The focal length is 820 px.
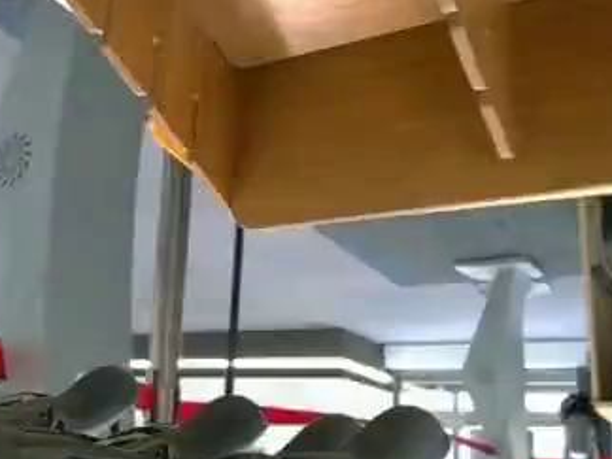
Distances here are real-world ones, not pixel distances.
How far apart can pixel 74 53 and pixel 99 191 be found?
8.70 inches

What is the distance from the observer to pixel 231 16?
277 millimetres

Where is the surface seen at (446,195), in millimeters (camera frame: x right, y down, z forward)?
(40, -10, 246)

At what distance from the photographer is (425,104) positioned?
0.259 m

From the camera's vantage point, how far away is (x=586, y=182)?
230 millimetres

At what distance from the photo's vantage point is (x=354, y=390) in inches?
208.21

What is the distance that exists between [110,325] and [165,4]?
1044 millimetres

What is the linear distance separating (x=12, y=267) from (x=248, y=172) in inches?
39.45

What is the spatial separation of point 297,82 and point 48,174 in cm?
99.6

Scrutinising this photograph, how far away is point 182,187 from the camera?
1603 mm

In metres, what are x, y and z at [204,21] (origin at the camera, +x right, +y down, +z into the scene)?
(-0.035, -0.072, 0.281)

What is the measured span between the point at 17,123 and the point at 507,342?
9.065 feet

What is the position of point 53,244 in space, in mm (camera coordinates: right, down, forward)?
(-373, 22, 1173)

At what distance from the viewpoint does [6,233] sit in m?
1.218

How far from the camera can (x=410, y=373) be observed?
17.571 ft

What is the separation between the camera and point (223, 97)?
0.288 m

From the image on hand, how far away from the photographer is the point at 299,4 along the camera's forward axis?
269mm

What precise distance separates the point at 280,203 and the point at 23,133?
43.17 inches
